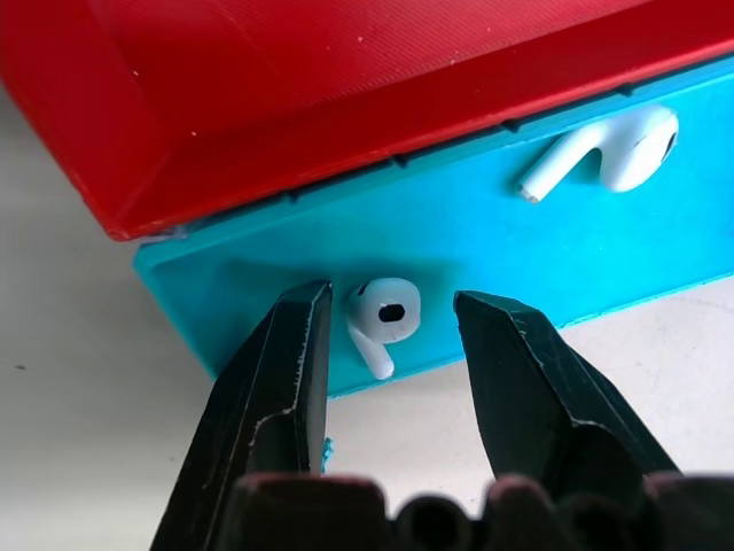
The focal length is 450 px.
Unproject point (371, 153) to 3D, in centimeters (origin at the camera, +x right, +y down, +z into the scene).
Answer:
(0.1, -1.8, 6.7)

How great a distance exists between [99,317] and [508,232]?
0.297ft

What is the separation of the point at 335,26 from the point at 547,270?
0.234 ft

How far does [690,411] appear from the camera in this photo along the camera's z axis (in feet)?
0.508

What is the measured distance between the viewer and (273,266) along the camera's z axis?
91 millimetres

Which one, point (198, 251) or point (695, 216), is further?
point (695, 216)

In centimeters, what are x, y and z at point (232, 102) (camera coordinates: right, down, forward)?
(-2.3, -3.1, 8.2)

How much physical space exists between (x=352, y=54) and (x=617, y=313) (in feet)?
0.317

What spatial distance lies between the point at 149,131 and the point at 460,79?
5.5cm

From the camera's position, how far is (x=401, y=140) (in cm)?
6.7

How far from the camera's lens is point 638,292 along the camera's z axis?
0.118 meters

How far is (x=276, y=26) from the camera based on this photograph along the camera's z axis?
0.251 feet

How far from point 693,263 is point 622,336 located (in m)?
0.027

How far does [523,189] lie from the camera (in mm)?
90

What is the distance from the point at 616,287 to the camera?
0.379 feet

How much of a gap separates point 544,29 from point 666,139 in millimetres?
30

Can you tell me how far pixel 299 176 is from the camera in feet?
0.220

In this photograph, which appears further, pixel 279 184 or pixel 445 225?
pixel 445 225

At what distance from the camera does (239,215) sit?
6.9 centimetres

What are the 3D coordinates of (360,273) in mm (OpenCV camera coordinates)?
(0, 0, 98)

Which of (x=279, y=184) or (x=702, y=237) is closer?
(x=279, y=184)
